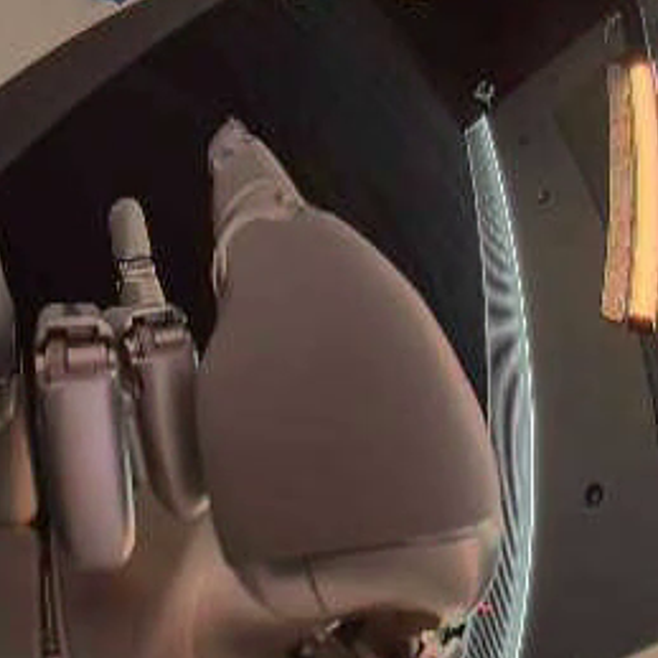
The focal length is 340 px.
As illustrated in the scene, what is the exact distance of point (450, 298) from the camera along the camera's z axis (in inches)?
72.47

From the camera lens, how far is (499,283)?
224.3 centimetres

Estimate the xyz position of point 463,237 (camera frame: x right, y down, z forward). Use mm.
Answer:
(907, -451, 2211)

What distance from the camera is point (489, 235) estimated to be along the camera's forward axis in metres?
2.44

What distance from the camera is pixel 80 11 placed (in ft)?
0.49

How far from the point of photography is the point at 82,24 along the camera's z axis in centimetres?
16.3

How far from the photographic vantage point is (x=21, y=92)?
0.517 feet

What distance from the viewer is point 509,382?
1925mm

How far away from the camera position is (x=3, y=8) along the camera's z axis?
86 millimetres

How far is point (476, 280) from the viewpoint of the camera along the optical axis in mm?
2222
